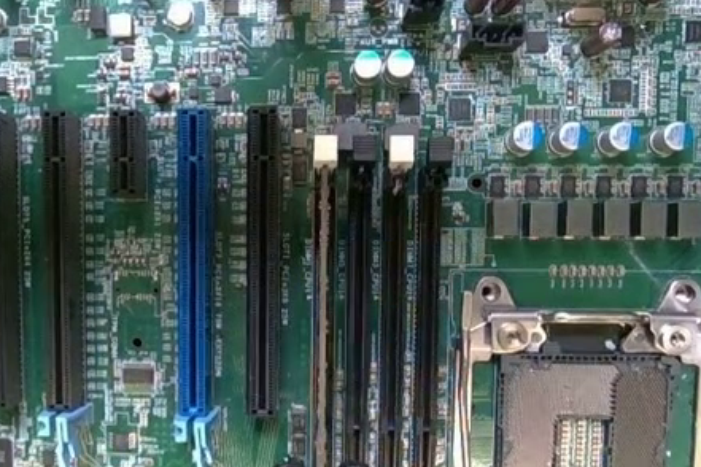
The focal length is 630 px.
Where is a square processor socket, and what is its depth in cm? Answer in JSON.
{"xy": [580, 418], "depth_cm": 18.6}
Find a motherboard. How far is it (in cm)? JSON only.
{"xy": [216, 227], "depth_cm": 19.1}
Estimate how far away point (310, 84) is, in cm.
18.7
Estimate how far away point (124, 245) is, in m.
0.194
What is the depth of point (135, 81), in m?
0.191
